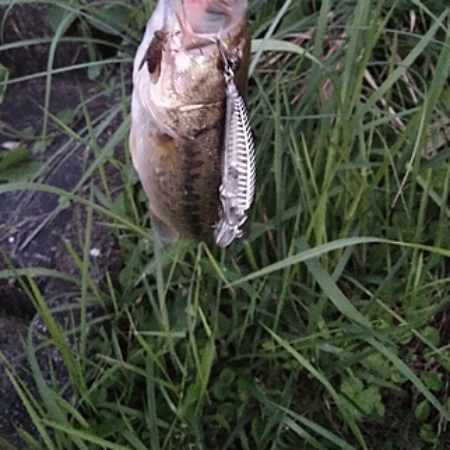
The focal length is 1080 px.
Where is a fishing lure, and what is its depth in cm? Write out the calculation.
Pixel: (235, 160)
Opposite edges: (229, 243), (235, 52)
Apparent size = sqrt((235 - 229)^2 + (243 - 52)^2) = 191 px
Physical size: about 11.0 cm
Distance = focal length * physical size / apparent size = 1080 * 11.0 / 191 = 62.2 cm
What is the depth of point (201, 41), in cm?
59.0
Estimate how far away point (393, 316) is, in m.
0.84
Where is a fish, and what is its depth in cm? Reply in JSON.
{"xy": [193, 113], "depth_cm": 61.5}
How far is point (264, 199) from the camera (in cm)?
88.1
